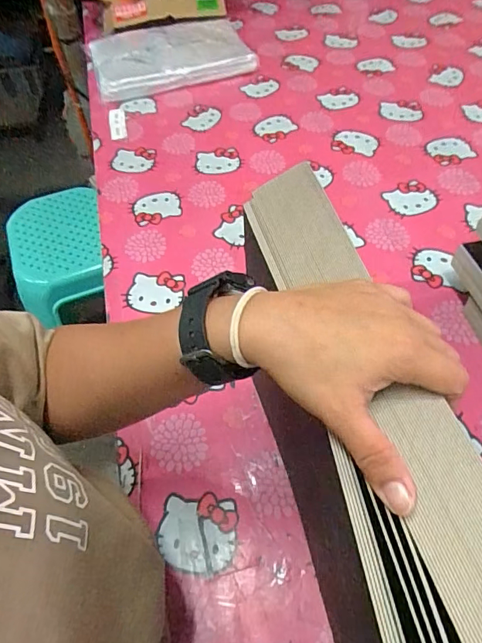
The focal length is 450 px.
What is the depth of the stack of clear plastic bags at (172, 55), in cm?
99.3
